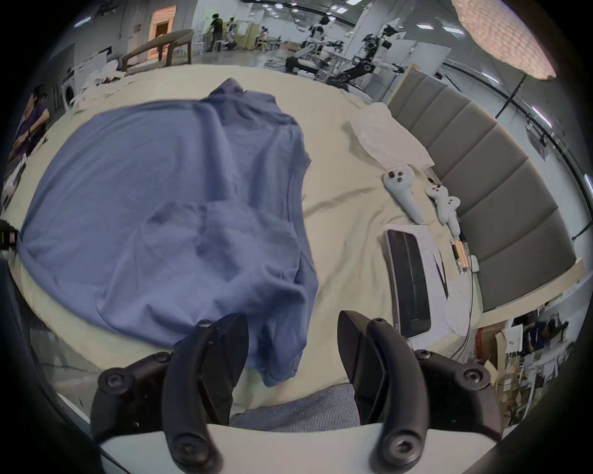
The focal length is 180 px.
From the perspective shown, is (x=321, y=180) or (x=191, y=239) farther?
(x=321, y=180)

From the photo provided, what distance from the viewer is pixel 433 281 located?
24.2 centimetres

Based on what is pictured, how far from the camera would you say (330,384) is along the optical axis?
13.6 cm

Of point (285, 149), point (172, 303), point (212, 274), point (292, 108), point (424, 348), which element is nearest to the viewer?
point (172, 303)

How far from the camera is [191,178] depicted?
203 millimetres

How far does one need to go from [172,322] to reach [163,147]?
0.886 feet

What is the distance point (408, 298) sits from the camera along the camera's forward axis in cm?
20.6

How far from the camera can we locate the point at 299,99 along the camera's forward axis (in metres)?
0.441

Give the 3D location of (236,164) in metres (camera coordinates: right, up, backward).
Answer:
(-0.089, 0.108, -0.236)

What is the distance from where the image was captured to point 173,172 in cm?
19.8

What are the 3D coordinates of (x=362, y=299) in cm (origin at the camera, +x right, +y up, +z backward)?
(7.9, -7.5, -19.3)

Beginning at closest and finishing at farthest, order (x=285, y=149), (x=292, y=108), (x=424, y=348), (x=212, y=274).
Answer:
1. (x=212, y=274)
2. (x=424, y=348)
3. (x=285, y=149)
4. (x=292, y=108)

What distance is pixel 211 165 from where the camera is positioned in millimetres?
220

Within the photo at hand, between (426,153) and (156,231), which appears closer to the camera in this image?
(156,231)

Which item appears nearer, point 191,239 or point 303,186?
point 191,239

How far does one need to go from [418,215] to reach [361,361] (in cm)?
33.6

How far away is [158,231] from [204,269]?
76mm

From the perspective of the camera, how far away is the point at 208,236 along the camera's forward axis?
0.553ft

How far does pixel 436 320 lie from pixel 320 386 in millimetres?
223

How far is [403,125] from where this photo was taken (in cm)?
65.6

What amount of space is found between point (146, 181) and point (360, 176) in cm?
36.5

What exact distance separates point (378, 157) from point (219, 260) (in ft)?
1.279

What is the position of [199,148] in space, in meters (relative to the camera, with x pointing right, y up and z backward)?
(-0.156, 0.143, -0.231)
